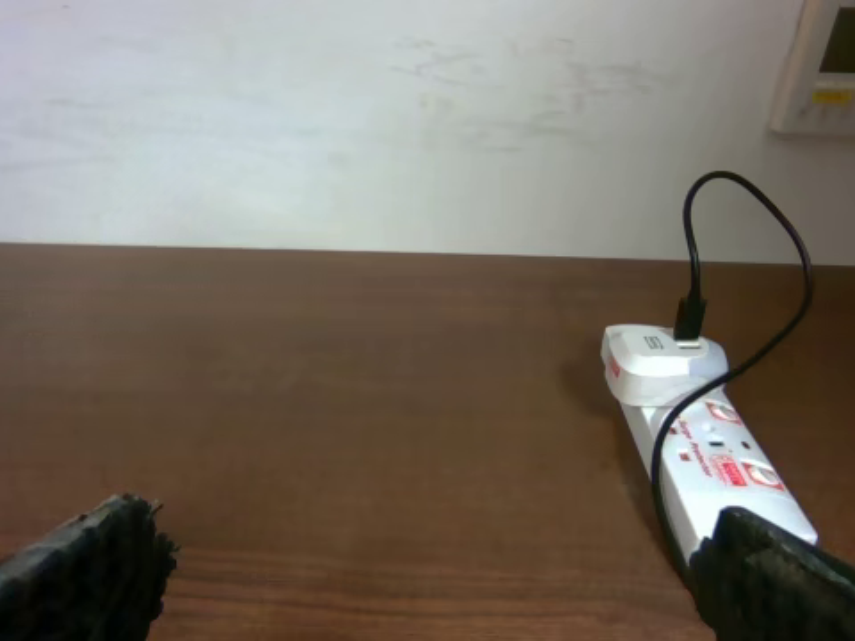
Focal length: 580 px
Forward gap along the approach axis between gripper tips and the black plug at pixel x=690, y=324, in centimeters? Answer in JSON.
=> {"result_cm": 25.6}
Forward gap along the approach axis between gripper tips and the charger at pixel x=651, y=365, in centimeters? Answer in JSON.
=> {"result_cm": 23.4}
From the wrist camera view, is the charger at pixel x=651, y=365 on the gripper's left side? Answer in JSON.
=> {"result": false}
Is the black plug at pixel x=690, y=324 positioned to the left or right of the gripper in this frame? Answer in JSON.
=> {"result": "right"}
